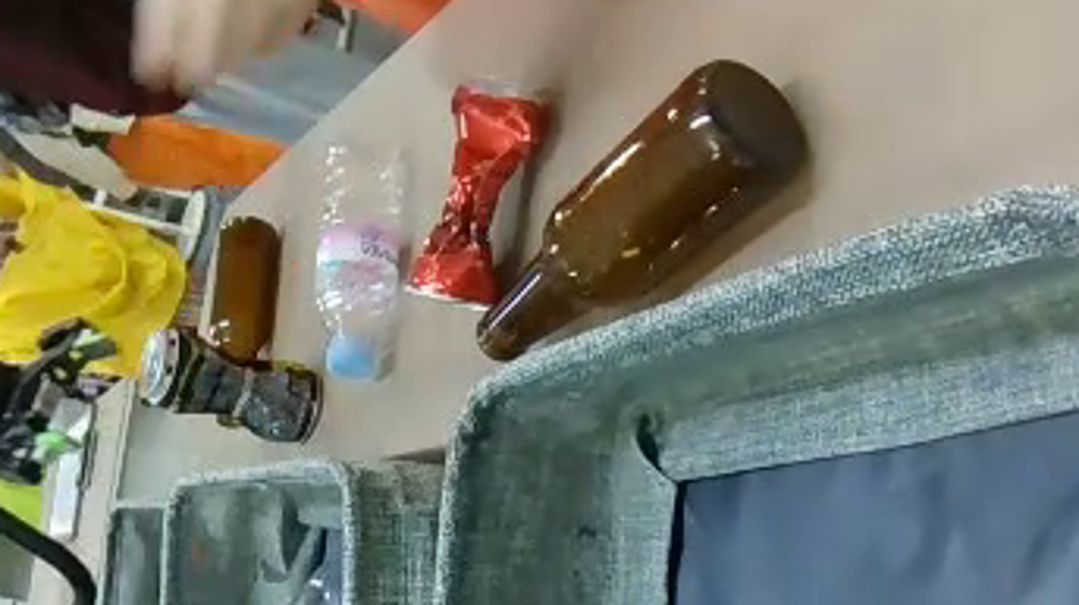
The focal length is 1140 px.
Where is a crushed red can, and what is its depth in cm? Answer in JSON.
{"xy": [500, 120], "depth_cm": 58.8}
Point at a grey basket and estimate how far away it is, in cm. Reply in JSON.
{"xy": [1011, 308], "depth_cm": 28.1}
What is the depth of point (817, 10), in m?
0.416
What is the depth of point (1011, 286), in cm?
25.8
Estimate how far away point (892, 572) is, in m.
0.335
